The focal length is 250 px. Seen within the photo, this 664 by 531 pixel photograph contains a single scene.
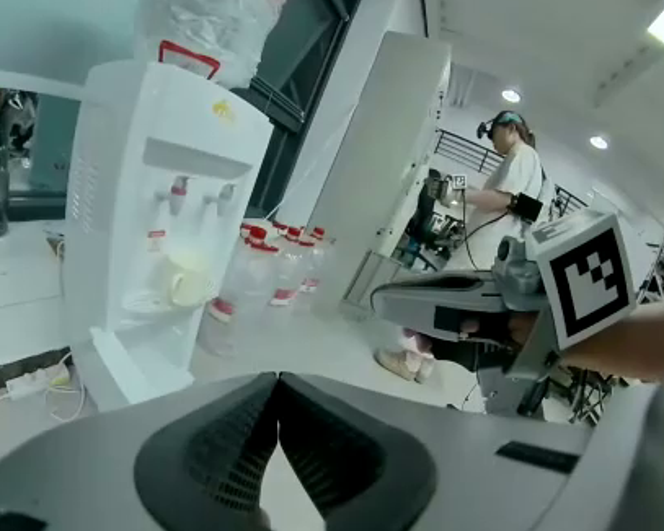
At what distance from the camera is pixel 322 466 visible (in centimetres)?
8.0

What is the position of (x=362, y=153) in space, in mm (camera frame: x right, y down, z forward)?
(207, -674, 1441)

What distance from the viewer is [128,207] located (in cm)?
26.9

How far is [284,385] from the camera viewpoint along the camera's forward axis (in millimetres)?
97

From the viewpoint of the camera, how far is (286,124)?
4.441 feet

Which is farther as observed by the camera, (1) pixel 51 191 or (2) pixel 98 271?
(1) pixel 51 191

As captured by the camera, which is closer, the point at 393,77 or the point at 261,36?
the point at 261,36

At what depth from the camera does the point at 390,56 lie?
4.179 feet

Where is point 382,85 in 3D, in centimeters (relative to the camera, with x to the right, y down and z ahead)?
(35.8, -108.9, 132.5)

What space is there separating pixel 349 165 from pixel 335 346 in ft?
3.56

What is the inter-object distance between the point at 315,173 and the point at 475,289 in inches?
58.83

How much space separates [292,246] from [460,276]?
3.147 ft

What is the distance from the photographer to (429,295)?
196 mm

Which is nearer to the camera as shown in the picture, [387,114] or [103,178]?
[103,178]

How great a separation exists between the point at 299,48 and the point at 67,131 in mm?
1415

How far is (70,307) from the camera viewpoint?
0.40 m

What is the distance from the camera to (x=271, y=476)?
1.938 ft
